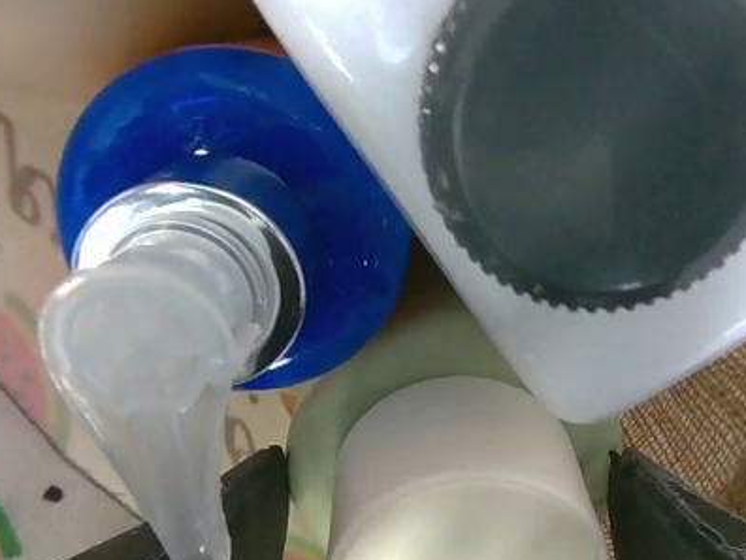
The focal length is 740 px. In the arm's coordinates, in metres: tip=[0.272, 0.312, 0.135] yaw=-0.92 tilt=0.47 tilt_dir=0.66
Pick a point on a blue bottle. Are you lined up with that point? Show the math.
Blue bottle: at (236, 246)
Going straight down, the gripper lands at: (446, 473)
Offset right in the picture ≈ -0.025 m
Offset up in the picture ≈ 0.056 m
Picture right, in the arm's axes = (cos(yaw), sin(yaw)) = (cos(-0.92), sin(-0.92)) = (0.606, -0.796)
Picture up, in the arm's axes = (-sin(yaw), cos(yaw)) = (0.796, 0.606)
Move = offset right · picture right + offset up · picture up = -0.025 · (0.606, -0.796) + 0.056 · (0.796, 0.606) = (0.029, 0.054) m
Goal = tip + move = (0.272, 0.312) + (0.029, 0.054) = (0.301, 0.366) m
Distance to move = √(0.029² + 0.054²) = 0.061 m
Lined up (within 0.02 m)? 0.061 ≥ 0.02, so no
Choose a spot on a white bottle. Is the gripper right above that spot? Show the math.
White bottle: at (579, 114)
Going straight down, the gripper lands at: (446, 473)
Offset right in the picture ≈ 0.015 m
Offset up in the picture ≈ 0.072 m
Picture right, in the arm's axes = (cos(yaw), sin(yaw)) = (cos(-0.92), sin(-0.92)) = (0.606, -0.796)
Picture up, in the arm's axes = (-sin(yaw), cos(yaw)) = (0.796, 0.606)
Move = offset right · picture right + offset up · picture up = 0.015 · (0.606, -0.796) + 0.072 · (0.796, 0.606) = (0.066, 0.032) m
Goal = tip + move = (0.272, 0.312) + (0.066, 0.032) = (0.338, 0.344) m
Distance to move = √(0.066² + 0.032²) = 0.073 m
Lined up (within 0.02 m)? 0.073 ≥ 0.02, so no
